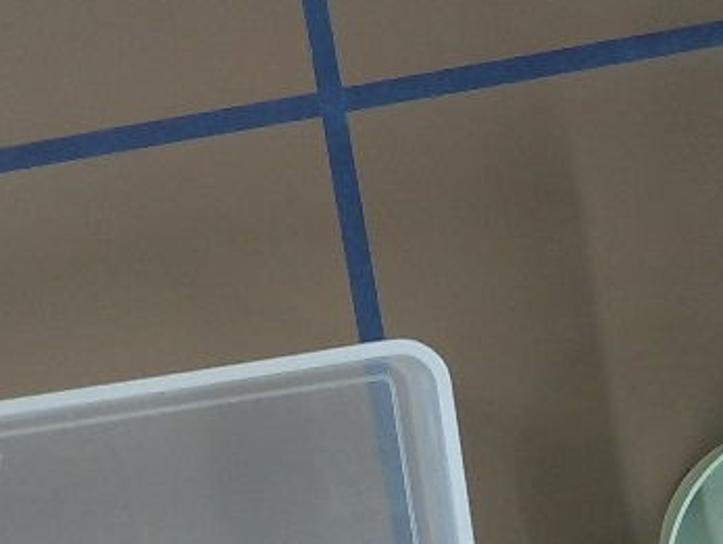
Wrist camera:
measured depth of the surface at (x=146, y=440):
37.6 cm.
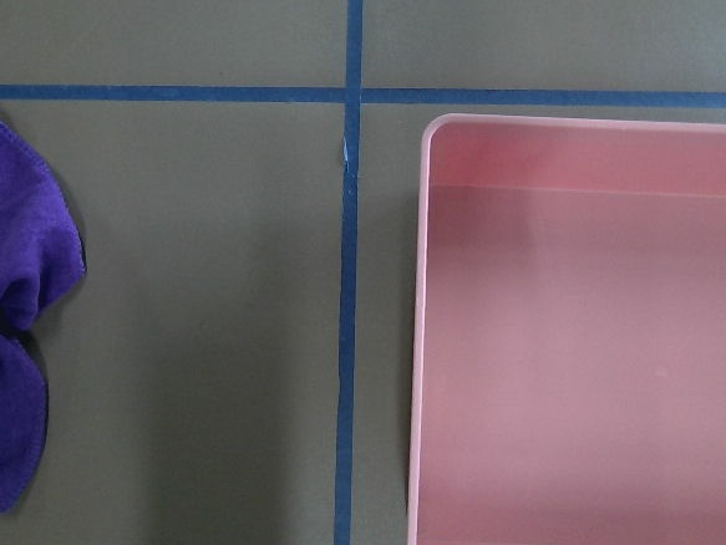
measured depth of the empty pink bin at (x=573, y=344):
35.9 cm.
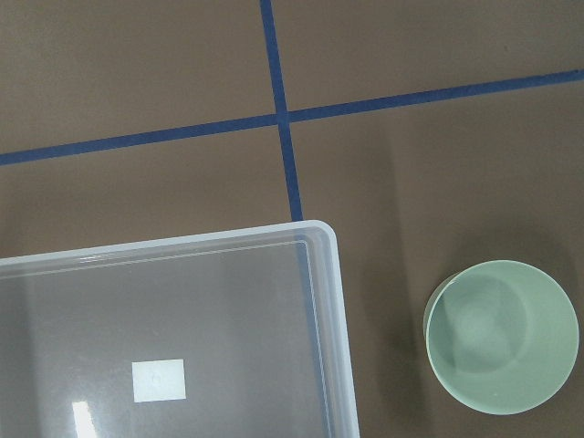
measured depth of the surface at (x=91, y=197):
37.0 cm.
